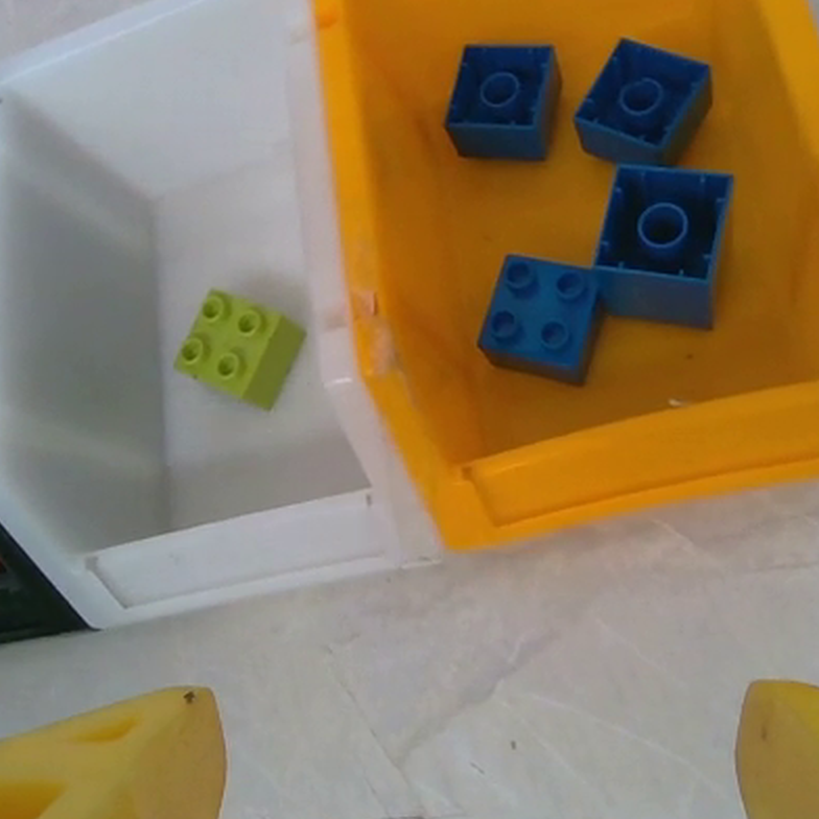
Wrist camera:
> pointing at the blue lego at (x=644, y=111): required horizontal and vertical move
55 mm right; 45 mm up
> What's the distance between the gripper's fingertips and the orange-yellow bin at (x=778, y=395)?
~137 mm
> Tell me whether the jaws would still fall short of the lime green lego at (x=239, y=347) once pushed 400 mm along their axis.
no
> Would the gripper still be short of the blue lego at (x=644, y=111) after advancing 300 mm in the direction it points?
no
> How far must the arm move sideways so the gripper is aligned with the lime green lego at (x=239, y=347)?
79 mm left
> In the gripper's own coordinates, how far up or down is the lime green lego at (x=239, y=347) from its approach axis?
30 mm down
